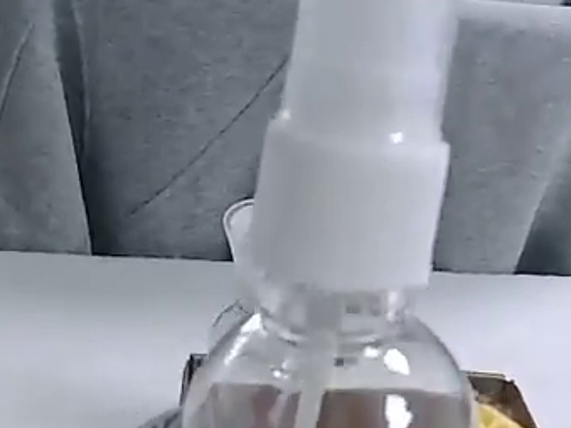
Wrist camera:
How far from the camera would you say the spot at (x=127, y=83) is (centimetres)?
Approximately 48 centimetres
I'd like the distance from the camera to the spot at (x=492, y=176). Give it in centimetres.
Approximately 53 centimetres
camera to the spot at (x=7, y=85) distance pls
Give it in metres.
Approximately 0.47 metres
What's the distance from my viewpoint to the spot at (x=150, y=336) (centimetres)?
Approximately 43 centimetres
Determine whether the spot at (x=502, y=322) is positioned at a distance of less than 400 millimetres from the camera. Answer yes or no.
No
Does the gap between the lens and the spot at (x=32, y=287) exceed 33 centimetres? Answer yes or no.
Yes
